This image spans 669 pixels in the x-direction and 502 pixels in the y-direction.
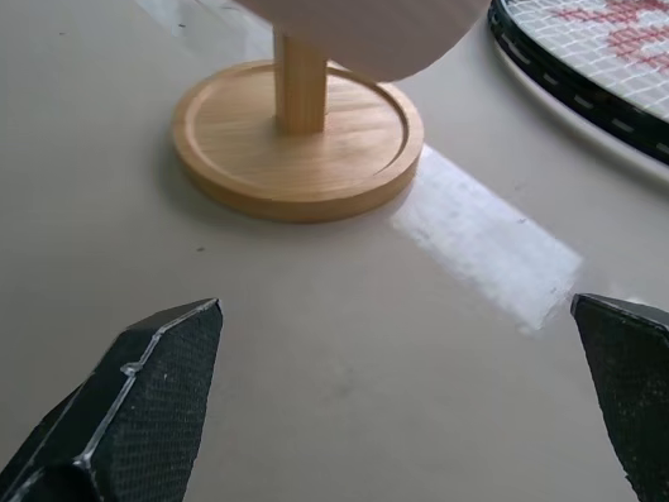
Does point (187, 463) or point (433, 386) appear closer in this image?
point (187, 463)

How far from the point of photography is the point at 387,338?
191mm

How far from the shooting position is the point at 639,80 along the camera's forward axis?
31.9 centimetres

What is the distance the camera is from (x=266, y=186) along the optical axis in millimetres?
229

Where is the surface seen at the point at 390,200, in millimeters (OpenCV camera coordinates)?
(27, -24, 239)

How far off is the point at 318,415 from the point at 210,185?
11.8 cm

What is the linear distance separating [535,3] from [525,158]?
193 mm

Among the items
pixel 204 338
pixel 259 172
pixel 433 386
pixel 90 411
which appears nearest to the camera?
pixel 90 411

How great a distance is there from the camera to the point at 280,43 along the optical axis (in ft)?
0.714

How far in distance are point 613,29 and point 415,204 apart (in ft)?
0.845

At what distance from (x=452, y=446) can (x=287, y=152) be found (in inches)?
6.11

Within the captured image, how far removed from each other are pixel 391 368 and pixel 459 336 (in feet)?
0.103

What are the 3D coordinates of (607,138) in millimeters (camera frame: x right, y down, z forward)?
(160, -66, 287)

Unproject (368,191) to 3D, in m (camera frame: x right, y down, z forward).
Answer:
(0.016, -0.027, 0.227)

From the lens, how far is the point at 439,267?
21.5 cm

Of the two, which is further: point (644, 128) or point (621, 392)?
point (644, 128)

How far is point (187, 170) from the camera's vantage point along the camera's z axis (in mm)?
236

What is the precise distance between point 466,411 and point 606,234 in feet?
0.405

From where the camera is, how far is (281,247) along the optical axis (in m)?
0.218

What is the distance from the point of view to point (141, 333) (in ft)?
0.250

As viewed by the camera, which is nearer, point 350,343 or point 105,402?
point 105,402

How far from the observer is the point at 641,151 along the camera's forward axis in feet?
0.882

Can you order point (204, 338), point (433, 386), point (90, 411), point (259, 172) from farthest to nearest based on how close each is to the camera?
1. point (259, 172)
2. point (433, 386)
3. point (204, 338)
4. point (90, 411)
